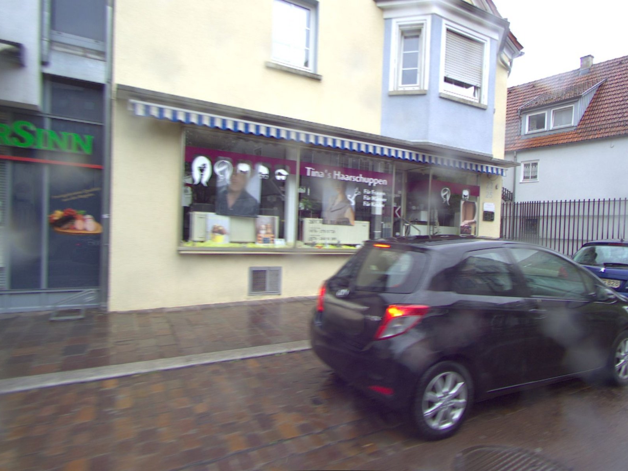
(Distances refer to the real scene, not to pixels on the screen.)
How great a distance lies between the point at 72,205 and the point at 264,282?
3.39 meters

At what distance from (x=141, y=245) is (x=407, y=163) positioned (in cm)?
622

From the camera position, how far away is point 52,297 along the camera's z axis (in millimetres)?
6432

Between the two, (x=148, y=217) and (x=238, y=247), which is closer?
(x=148, y=217)

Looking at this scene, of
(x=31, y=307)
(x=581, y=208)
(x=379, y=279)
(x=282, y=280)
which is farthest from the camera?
(x=581, y=208)

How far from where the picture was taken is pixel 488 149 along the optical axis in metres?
9.71

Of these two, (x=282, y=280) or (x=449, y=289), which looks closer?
(x=449, y=289)

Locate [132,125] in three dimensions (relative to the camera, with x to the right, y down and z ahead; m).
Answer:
(-2.96, -1.73, 6.54)

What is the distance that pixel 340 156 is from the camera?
8999 millimetres

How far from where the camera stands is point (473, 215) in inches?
398

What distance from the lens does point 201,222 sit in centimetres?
710

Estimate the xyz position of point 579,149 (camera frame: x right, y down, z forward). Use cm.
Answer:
(1274, -395, 1773)

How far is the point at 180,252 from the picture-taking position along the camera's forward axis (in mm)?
6949

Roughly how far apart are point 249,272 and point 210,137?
8.69 feet

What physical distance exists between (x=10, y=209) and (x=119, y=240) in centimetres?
154

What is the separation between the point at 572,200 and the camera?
17.9 metres

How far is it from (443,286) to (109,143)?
574 centimetres

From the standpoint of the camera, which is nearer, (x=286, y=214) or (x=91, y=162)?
(x=91, y=162)

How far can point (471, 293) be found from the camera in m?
3.12

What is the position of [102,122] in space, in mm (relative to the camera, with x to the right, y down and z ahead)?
(-3363, -1738, 6439)

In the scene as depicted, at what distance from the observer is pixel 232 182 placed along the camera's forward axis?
7250mm

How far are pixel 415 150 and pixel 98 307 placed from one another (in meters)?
6.88

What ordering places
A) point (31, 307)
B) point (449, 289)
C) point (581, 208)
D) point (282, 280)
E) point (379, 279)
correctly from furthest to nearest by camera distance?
1. point (581, 208)
2. point (282, 280)
3. point (31, 307)
4. point (379, 279)
5. point (449, 289)
